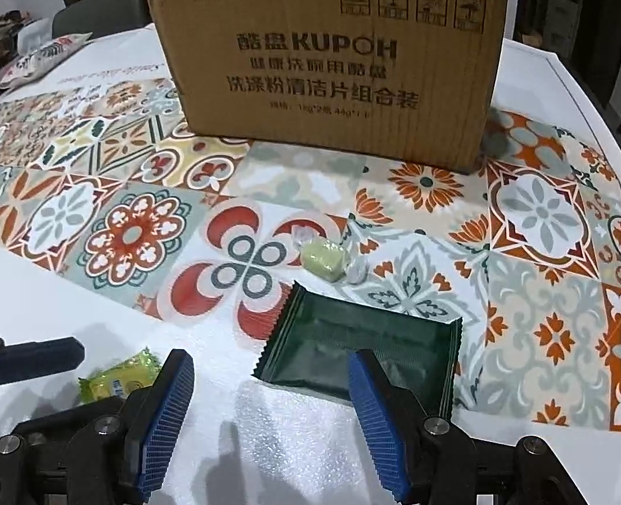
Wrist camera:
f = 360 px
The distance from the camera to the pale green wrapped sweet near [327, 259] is 190mm.
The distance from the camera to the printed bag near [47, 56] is 533mm.
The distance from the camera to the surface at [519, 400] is 144mm.
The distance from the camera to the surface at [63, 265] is 210mm.
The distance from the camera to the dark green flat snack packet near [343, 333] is 163mm.
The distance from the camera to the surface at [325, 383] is 150mm.
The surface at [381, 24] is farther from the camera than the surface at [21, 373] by 50mm.
